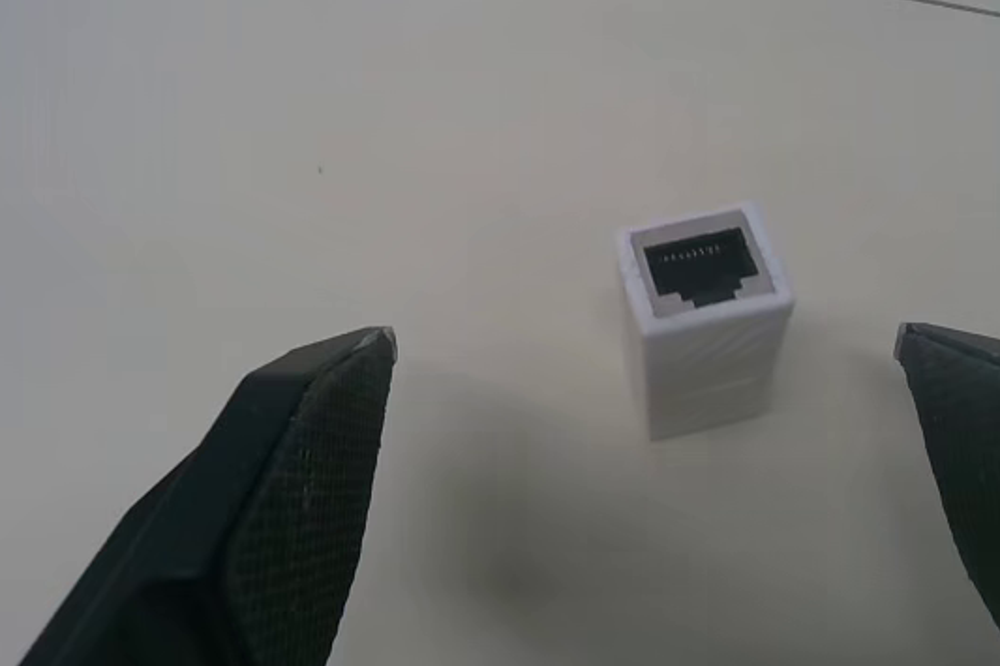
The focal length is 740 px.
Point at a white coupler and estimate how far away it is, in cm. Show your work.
Pixel: (704, 312)
Edges: (632, 334), (793, 305)
Size in pixels = sqrt((793 - 632)^2 + (334 - 305)^2) = 164 px
Physical size ≈ 2.2 cm
Distance from the camera = focal length * physical size / size in pixels = 740 * 2.2 / 164 = 9.9 cm
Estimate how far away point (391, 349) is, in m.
0.100
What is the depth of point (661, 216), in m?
0.138
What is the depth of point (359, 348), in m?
0.089
